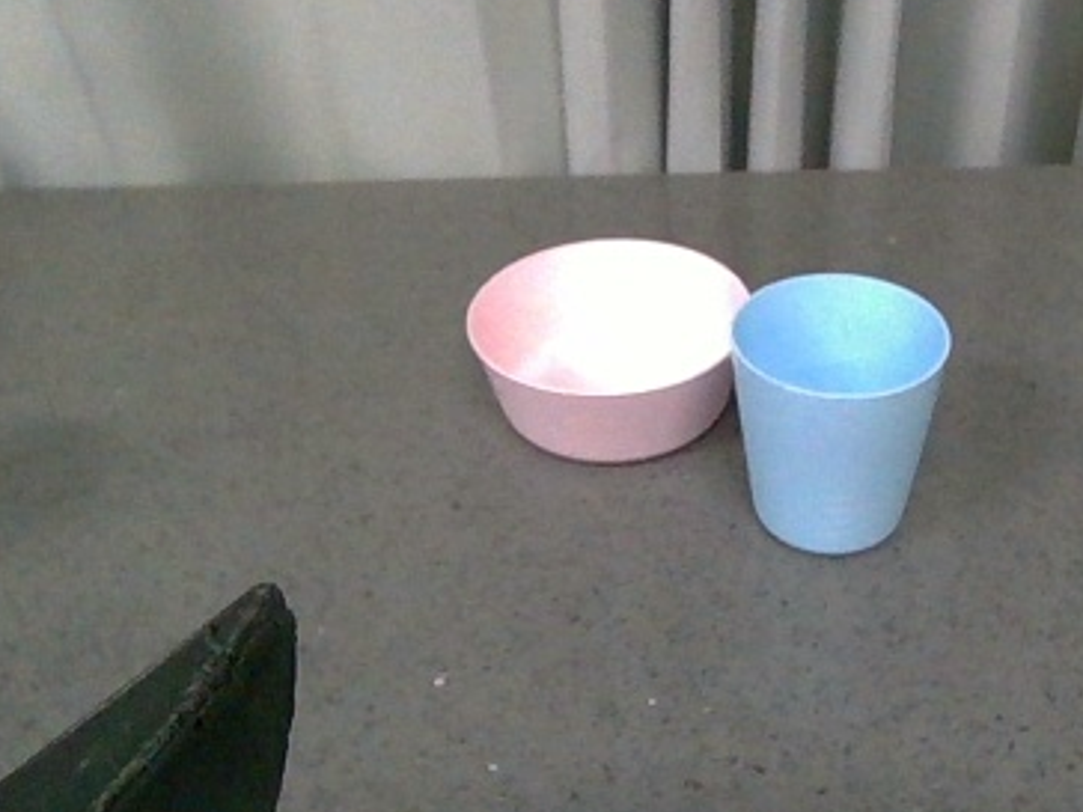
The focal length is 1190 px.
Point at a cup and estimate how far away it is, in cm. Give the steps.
Pixel: (843, 355)
Opposite edges: (785, 542), (859, 278)
Apparent size = √((859 - 785)² + (542 - 278)²) = 274 px
Physical size ≈ 10.2 cm
Depth = focal length × physical size / apparent size = 1190 × 10.2 / 274 = 44.3 cm
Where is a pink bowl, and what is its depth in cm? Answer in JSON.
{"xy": [605, 334], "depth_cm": 55.1}
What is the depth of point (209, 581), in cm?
43.3
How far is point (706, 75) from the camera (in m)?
0.68
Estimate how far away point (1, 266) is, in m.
0.64
